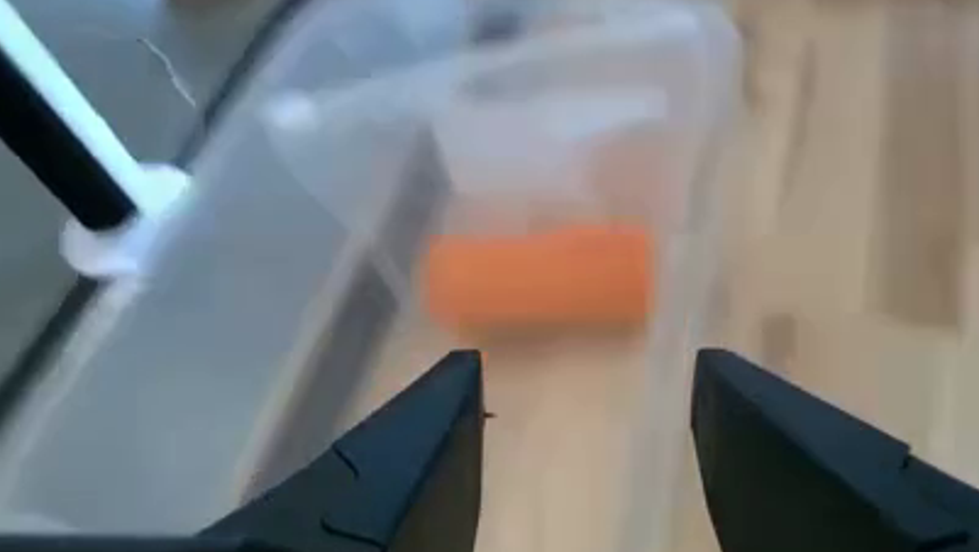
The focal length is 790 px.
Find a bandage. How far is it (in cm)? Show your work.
Pixel: (538, 274)
Endpoints: (426, 283), (652, 272)
Apparent span = √((652 − 426)² + (283 − 272)²) = 226 px
Real span ≈ 11.3 cm
Distance from the camera = focal length × real span / apparent span = 790 × 11.3 / 226 = 39.5 cm
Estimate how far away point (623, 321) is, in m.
0.395
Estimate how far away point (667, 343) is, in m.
0.384
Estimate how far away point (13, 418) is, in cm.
134.5
